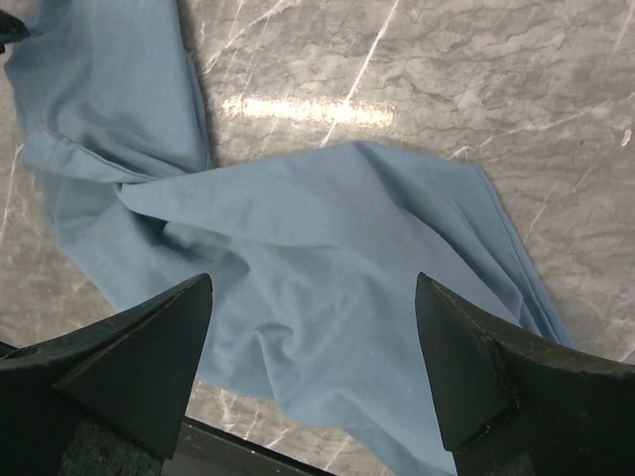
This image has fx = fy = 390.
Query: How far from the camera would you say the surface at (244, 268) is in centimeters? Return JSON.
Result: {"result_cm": 30.5}
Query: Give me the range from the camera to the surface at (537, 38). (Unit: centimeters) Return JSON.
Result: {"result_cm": 22.0}
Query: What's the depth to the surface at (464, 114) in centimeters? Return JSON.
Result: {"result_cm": 23.9}
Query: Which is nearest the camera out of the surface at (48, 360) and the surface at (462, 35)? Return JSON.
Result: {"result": "surface at (48, 360)"}
